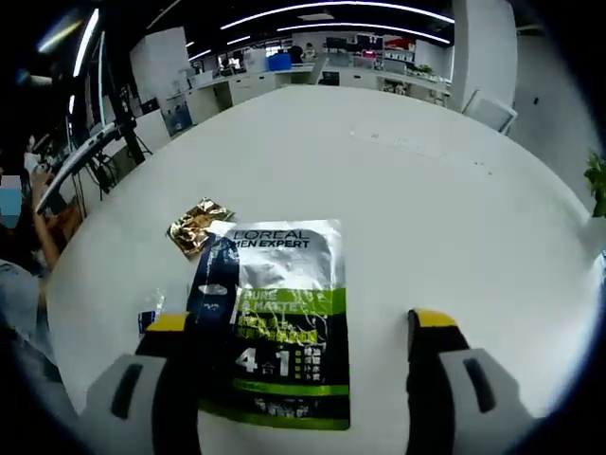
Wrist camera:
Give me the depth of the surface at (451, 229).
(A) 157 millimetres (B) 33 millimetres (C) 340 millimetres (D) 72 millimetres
(A) 157 millimetres
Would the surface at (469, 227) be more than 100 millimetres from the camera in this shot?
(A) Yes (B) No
(A) Yes
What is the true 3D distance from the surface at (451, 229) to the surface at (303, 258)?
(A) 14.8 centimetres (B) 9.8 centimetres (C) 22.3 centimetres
(A) 14.8 centimetres
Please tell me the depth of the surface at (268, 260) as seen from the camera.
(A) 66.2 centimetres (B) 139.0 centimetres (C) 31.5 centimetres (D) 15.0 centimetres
(D) 15.0 centimetres
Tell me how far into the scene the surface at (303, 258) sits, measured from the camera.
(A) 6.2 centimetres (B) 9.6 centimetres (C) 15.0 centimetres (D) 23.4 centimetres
(C) 15.0 centimetres
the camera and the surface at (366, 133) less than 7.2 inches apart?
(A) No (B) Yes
(A) No
